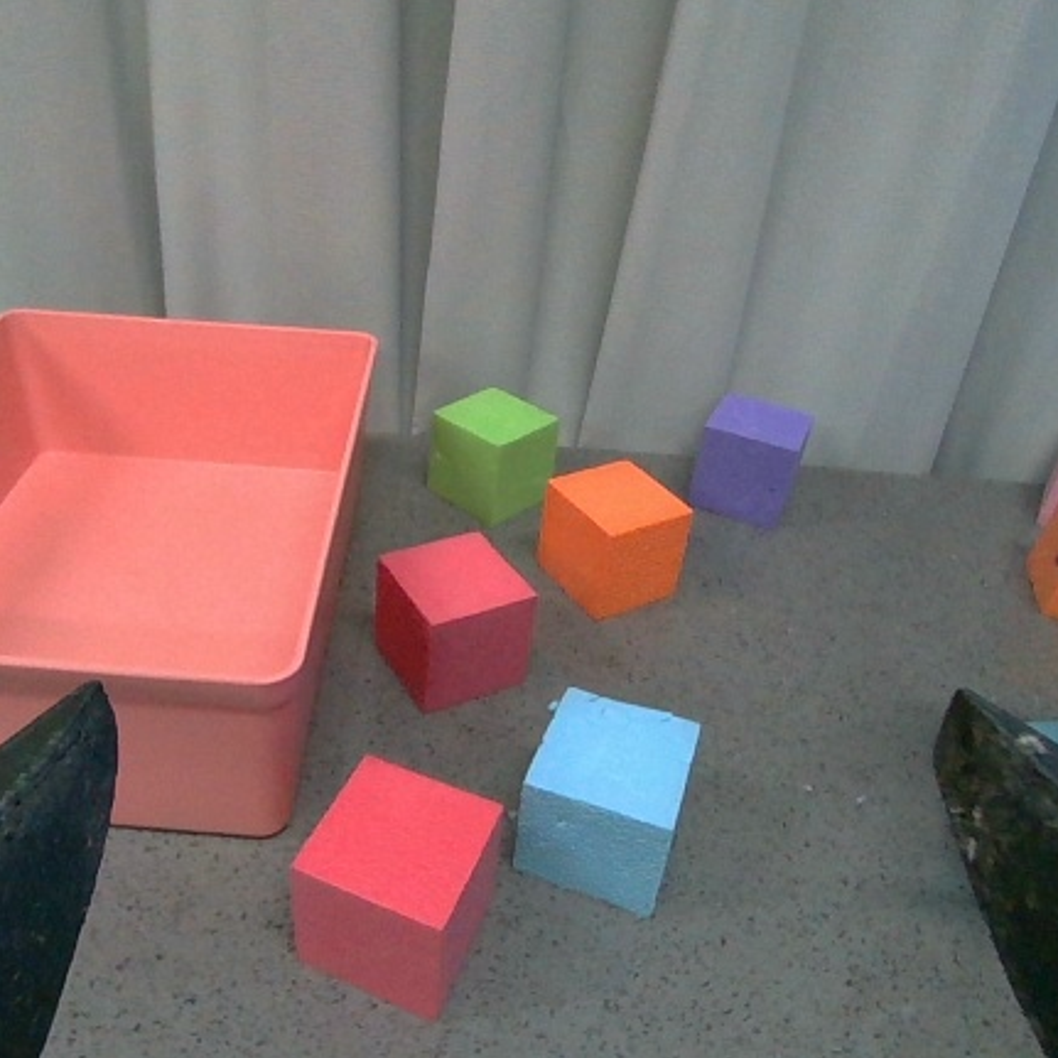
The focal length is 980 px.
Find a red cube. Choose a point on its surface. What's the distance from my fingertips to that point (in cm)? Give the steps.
Where the fingertips would meet: pixel (526, 720), depth ≈ 10.2 cm
Red cube: pixel (393, 872), depth ≈ 34.3 cm
Forward = object depth - fingertip depth = 34.3 - 10.2 = 24.1 cm
Right of the fingertips ≈ -2.2 cm
Down from the fingertips ≈ 9.7 cm
Distance = √(forward² + right² + down²) = √(24.1² + (-2.2)² + 9.7²) = 26.1 cm
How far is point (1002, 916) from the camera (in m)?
0.089
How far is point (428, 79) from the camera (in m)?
0.621
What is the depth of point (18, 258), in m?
0.688
